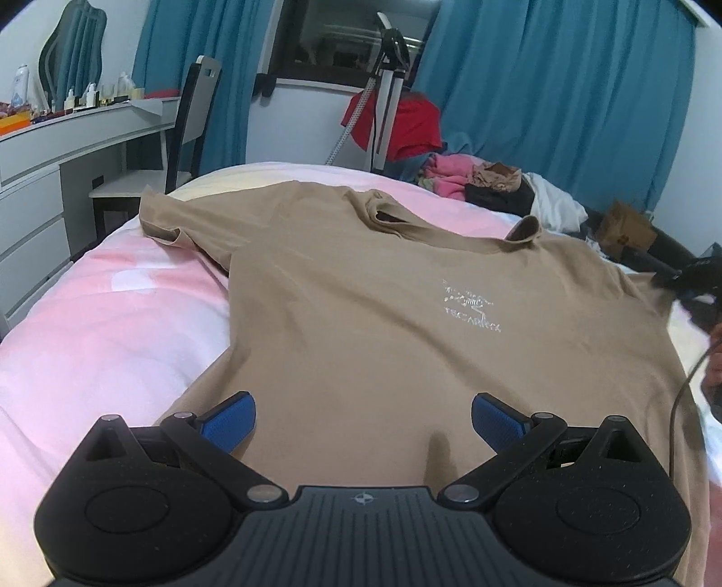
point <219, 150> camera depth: 1398 millimeters
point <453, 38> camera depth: 1100 millimeters
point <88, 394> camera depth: 148 millimeters
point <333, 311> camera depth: 230 millimeters
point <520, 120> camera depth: 1321 millimeters
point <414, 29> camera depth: 1220 millimeters
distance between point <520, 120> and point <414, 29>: 712 millimeters
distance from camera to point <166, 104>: 1075 millimeters
